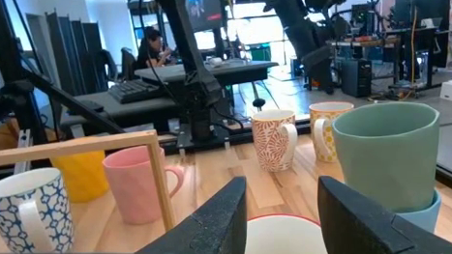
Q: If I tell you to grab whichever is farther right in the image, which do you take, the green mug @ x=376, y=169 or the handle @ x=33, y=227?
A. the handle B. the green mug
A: B.
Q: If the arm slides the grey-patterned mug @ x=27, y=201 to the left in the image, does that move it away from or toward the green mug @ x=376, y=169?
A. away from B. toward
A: A.
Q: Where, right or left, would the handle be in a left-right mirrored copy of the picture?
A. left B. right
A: B.
